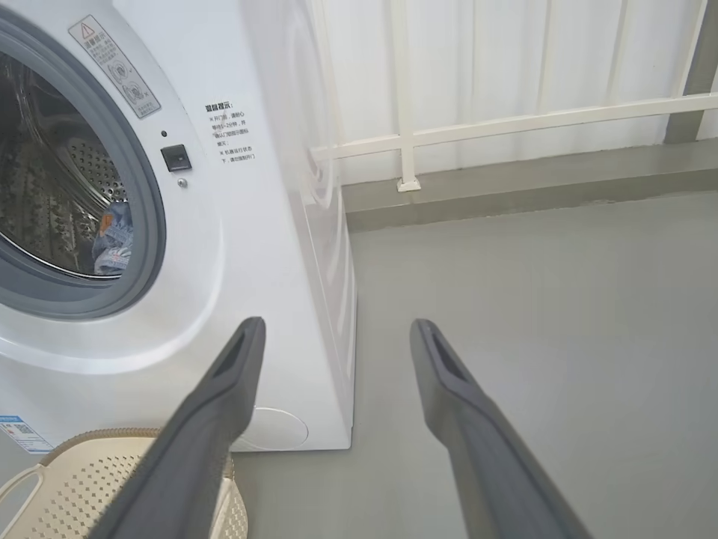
the spot at column 686, row 242 camera distance - 903 mm
more remote of the spot at column 436, row 212 and the spot at column 246, row 28 - the spot at column 436, row 212
the spot at column 440, row 278 distance from viewpoint - 907 mm
the spot at column 89, row 46 or the spot at column 642, row 164 in front - the spot at column 89, row 46
depth of the spot at column 181, row 442 - 61 mm
